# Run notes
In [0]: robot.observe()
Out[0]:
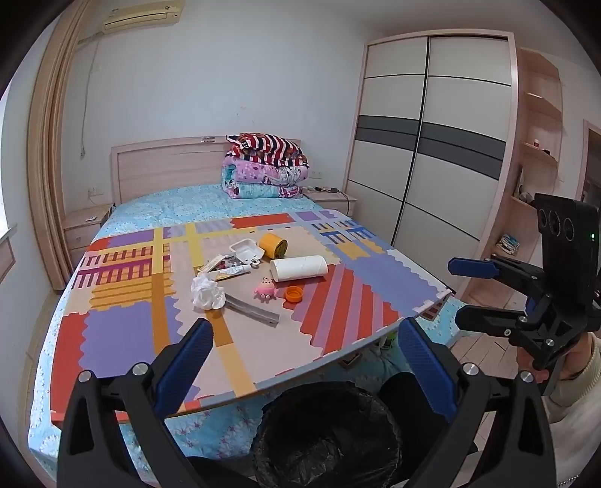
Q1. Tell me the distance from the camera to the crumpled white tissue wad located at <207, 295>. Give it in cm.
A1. About 32.7 cm.

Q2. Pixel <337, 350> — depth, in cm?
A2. About 30.6 cm.

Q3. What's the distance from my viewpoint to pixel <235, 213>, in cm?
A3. About 138.6 cm.

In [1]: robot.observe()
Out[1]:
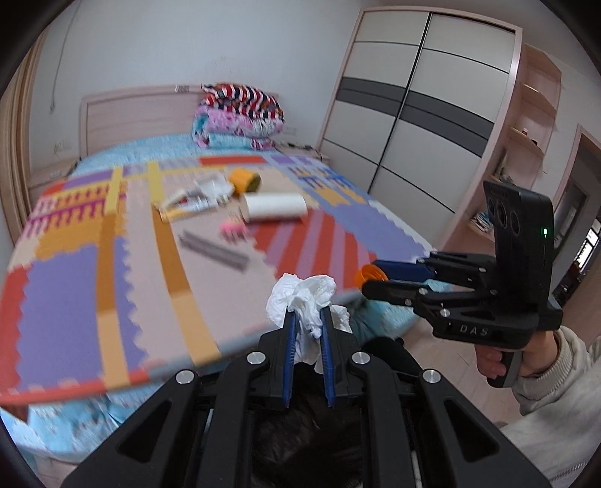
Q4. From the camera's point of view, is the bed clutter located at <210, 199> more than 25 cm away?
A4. Yes.

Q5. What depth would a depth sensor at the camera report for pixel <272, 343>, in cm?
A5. About 9.0 cm.

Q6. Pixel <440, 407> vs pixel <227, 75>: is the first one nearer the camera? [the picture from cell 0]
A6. Yes.

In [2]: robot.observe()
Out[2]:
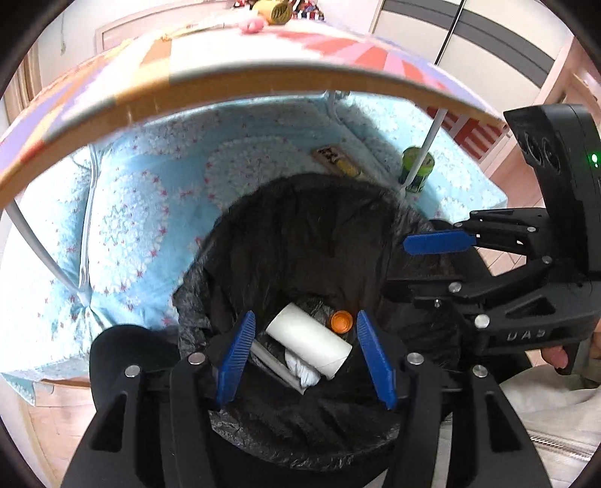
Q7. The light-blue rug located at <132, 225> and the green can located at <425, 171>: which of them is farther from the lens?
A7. The green can.

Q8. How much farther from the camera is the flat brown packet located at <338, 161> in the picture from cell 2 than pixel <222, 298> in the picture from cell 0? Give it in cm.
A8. 12.8 cm.

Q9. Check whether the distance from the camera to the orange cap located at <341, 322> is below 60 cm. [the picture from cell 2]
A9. Yes.

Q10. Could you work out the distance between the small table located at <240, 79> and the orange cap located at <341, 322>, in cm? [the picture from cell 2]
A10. About 29.7 cm.

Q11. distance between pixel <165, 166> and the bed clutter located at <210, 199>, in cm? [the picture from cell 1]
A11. About 21.0 cm.

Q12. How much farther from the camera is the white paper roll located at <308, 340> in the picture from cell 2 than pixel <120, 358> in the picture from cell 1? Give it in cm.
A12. 13.1 cm.

